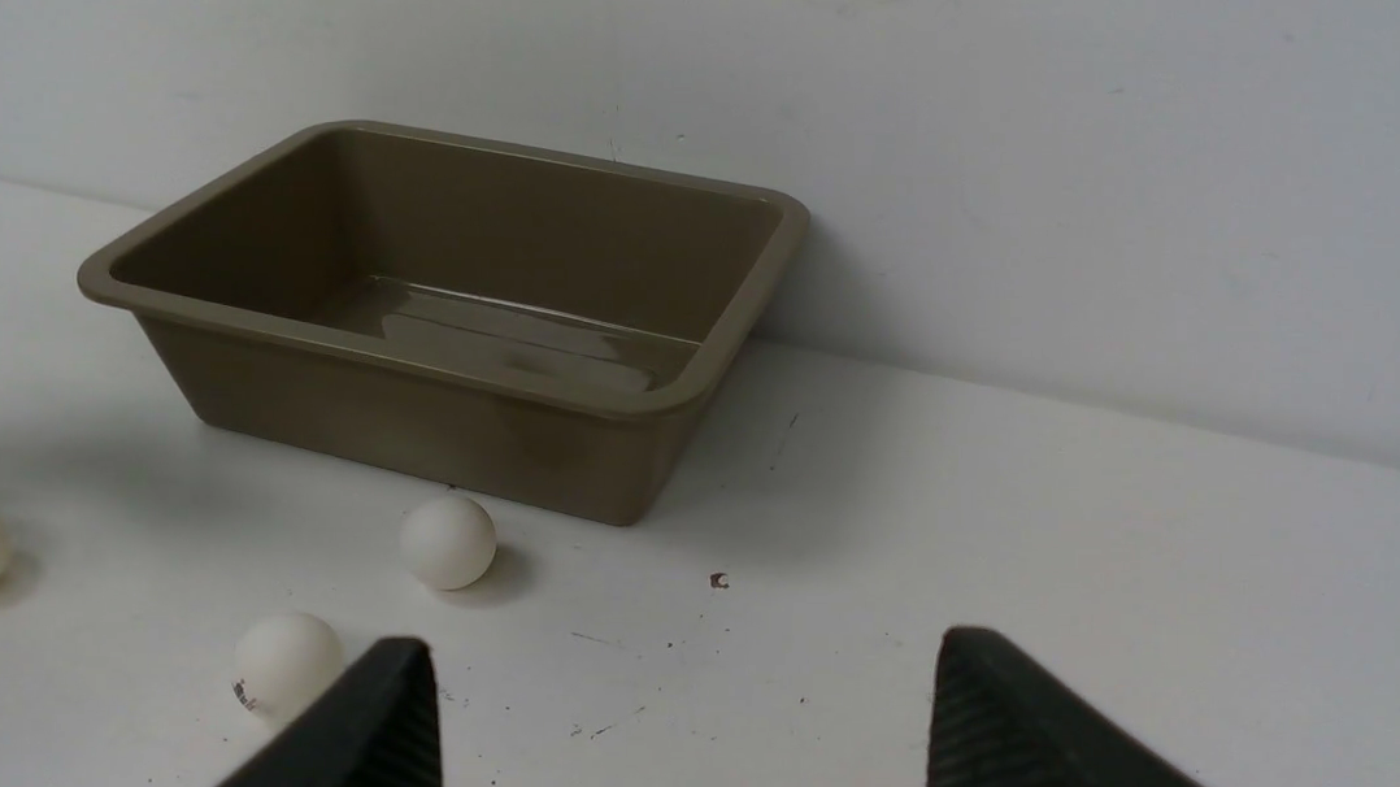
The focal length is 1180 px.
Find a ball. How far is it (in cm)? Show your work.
Position in the image: (450, 540)
Opposite edges: (405, 564), (491, 521)
Size in the image = √((491 - 405)² + (564 - 521)²) = 96 px
True size ≈ 4.0 cm
Depth = focal length × true size / size in the image = 1180 × 4.0 / 96 = 49.2 cm
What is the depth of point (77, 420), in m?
0.61
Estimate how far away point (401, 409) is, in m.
0.53
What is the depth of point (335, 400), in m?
0.55
